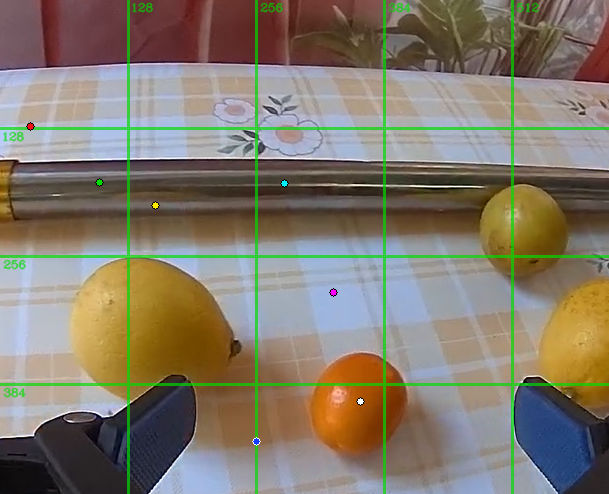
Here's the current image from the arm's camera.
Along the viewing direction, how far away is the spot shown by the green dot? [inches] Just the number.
11.0

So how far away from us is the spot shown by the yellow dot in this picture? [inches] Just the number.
11.4

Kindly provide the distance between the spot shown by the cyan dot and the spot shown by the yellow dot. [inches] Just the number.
2.5

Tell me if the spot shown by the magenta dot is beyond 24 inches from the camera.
no

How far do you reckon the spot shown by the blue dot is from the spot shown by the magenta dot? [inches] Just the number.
3.3

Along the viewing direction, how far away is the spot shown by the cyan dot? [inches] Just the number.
11.7

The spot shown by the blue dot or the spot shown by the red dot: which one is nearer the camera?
spot shown by the blue dot

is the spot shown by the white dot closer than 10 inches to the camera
yes

